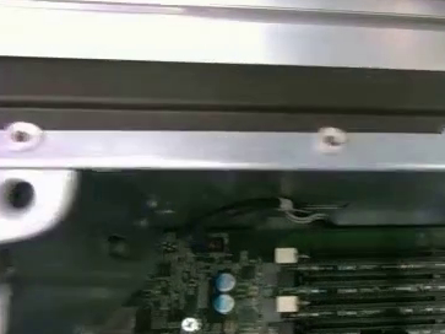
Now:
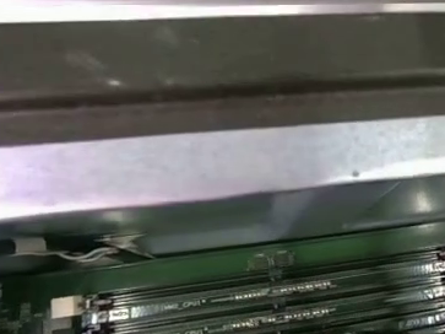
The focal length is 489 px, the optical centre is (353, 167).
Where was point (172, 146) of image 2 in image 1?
out of view
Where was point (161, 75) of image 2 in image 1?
out of view
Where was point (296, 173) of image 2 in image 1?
out of view
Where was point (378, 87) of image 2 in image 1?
out of view
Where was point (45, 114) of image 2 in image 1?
out of view
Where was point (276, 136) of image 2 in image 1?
out of view
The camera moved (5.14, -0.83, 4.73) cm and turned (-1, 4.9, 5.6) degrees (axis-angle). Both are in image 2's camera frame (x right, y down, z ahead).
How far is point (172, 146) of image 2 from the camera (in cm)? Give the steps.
Same point in image 1: out of view, so can't triangulate
Estimated depth ≈ 4.7 cm
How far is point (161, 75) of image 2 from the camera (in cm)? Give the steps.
Same point in image 1: out of view, so can't triangulate
Estimated depth ≈ 4.6 cm
